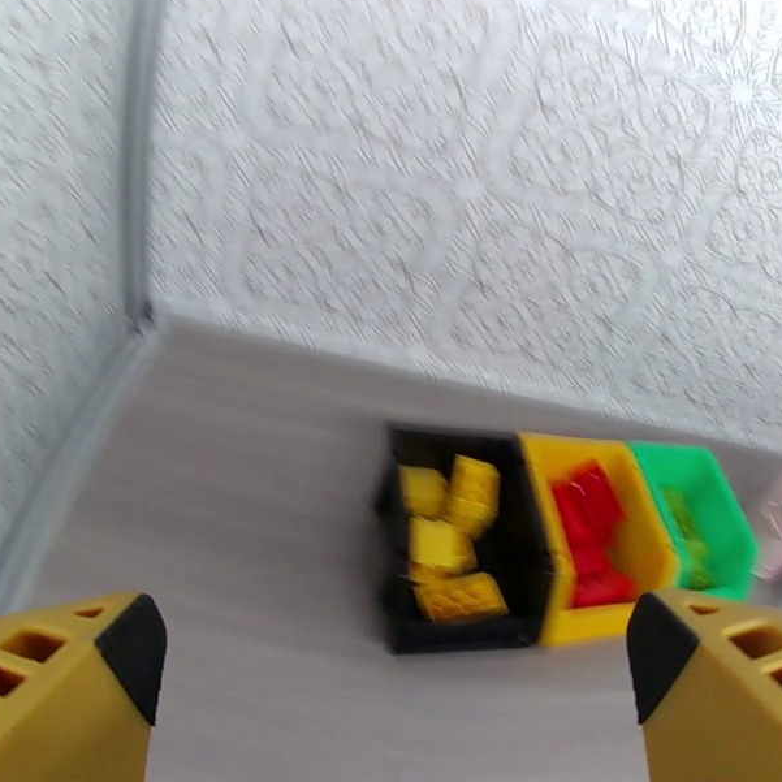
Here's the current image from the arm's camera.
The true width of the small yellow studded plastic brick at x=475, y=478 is 41 millimeters.
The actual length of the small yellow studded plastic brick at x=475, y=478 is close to 63 millimeters.
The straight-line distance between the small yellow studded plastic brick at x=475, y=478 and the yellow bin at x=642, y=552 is 172 millimeters.
